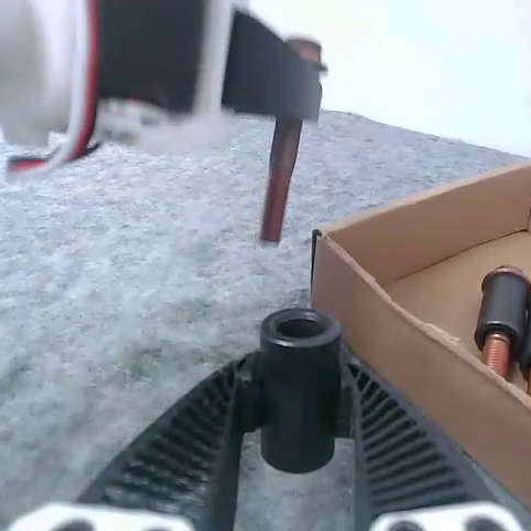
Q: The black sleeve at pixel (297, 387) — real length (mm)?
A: around 38 millimeters
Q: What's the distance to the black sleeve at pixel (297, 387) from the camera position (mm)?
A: It's 107 millimeters away.
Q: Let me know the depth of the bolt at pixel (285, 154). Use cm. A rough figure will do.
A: About 18 centimeters from the camera.
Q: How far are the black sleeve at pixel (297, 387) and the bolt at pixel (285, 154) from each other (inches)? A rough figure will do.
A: 4 inches
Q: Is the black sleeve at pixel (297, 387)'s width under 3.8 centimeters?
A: Yes
